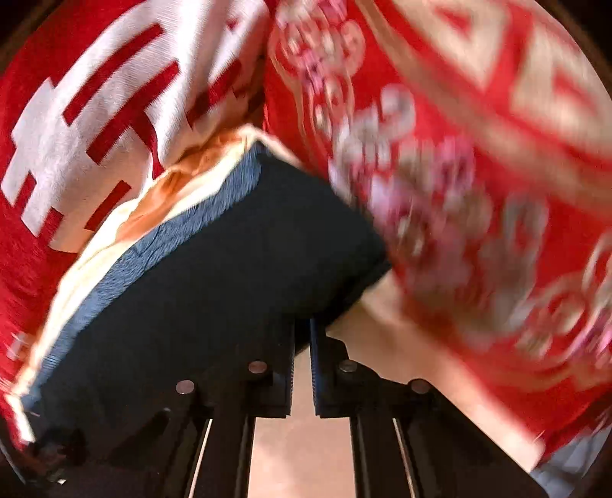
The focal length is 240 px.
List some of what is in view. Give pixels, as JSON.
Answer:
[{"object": "red blanket", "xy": [478, 161]}]

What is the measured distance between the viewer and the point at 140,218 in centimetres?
20.3

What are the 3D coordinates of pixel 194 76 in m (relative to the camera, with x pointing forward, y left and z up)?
(0.141, 0.091, 0.158)

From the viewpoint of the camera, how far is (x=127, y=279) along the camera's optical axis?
0.169 meters

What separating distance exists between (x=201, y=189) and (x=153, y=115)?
0.304 ft

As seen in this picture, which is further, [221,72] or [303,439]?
[221,72]

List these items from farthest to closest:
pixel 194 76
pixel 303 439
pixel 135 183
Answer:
pixel 135 183
pixel 194 76
pixel 303 439

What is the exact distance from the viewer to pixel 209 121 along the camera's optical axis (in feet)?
0.613

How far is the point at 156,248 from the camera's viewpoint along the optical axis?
0.175m

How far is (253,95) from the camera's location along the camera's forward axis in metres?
0.194

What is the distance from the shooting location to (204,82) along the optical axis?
0.149 m

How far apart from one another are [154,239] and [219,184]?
0.269ft

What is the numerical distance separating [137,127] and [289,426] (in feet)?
0.893

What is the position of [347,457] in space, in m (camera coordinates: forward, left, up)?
(0.109, -0.030, -0.126)

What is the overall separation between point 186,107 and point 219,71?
0.044m

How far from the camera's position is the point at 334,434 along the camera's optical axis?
117 millimetres

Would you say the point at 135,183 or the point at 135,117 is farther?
the point at 135,183

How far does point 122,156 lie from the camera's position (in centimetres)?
16.3
